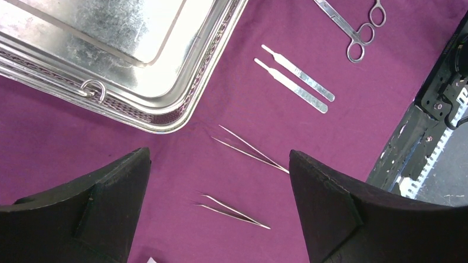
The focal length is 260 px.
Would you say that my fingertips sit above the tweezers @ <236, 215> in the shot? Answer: yes
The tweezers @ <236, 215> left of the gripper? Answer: no
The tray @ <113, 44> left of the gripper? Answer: yes
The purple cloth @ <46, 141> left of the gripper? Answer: yes
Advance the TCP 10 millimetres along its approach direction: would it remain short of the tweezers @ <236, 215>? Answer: yes
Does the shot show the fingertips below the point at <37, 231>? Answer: no
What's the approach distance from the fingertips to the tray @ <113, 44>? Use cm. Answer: 13 centimetres
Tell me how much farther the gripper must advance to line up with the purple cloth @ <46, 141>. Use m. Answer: 0.06 metres
